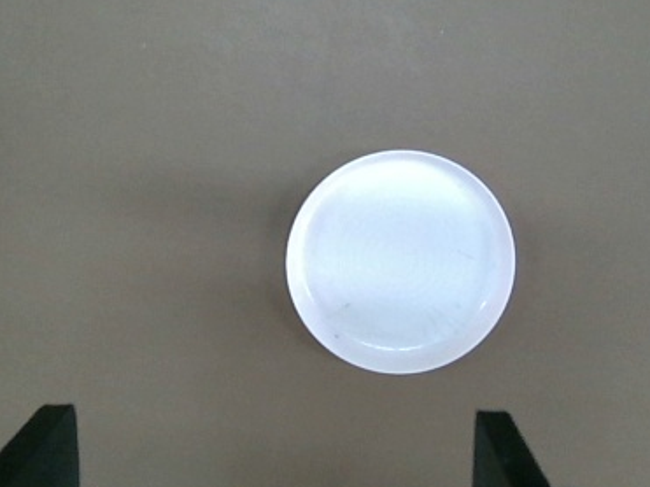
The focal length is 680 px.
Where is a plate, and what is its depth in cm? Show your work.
Location: (402, 254)
Opposite edges: (286, 262), (514, 262)
Size in pixels = 514 − 286 = 228 px
Real size ≈ 18.5 cm
Distance = focal length × real size / size in pixels = 680 × 18.5 / 228 = 55.2 cm
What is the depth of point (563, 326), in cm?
57.1
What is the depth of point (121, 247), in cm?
57.2
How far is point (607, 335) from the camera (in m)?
0.571
